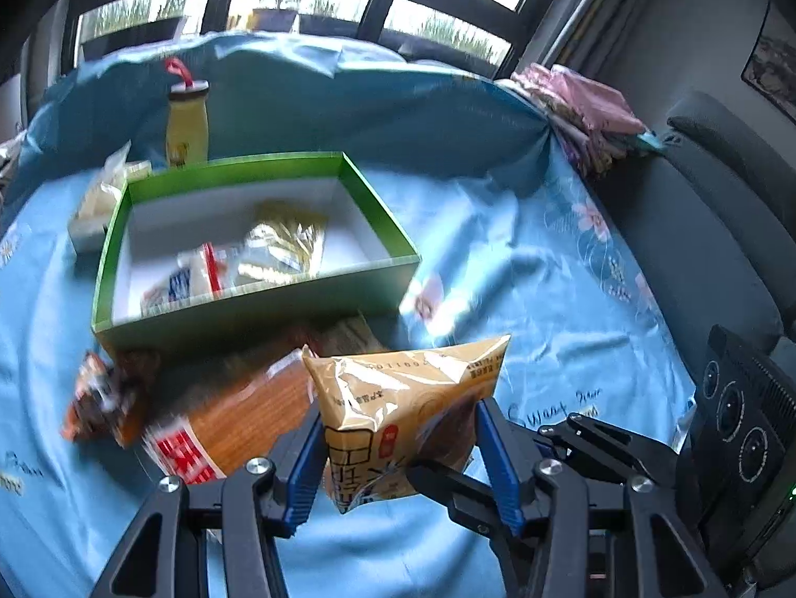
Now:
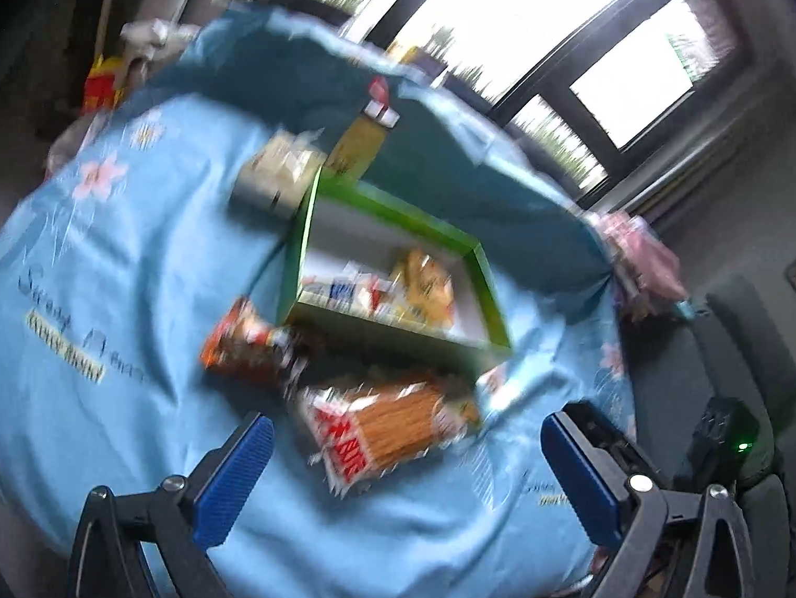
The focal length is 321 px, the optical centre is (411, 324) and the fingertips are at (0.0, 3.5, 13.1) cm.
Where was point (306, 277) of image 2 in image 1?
[144, 292]
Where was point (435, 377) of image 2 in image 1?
[315, 335]
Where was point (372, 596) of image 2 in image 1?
out of view
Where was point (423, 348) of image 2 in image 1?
[294, 301]
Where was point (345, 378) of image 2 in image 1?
[192, 391]
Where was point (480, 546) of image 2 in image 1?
[459, 546]
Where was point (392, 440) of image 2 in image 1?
[255, 453]
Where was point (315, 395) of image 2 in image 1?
[157, 429]
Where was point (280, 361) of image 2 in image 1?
[101, 409]
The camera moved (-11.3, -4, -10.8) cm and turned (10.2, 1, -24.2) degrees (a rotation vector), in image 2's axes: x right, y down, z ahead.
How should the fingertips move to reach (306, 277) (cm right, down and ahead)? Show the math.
Match in image 1: (144, 292)
Lens distortion: too large to triangulate
Estimated depth ~ 32.1 cm
Right of the camera ~ -11.0 cm
Down from the camera ~ -4.9 cm
From the fingertips = (right, down, depth) - fingertips = (-11.0, -4.9, 32.1) - (0.0, 3.5, 13.1) = (-11.0, -8.4, 19.0) cm
Between the fingers? no
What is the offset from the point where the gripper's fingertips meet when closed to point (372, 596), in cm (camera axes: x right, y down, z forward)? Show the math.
Match in image 1: out of view, so can't triangulate
Estimated depth ~ 18.8 cm
Right of the camera ~ -3.2 cm
Down from the camera ~ 21.9 cm
From the fingertips = (right, down, depth) - fingertips = (-3.2, 21.9, 18.8) - (0.0, 3.5, 13.1) = (-3.2, 18.4, 5.7) cm
Between the fingers? no
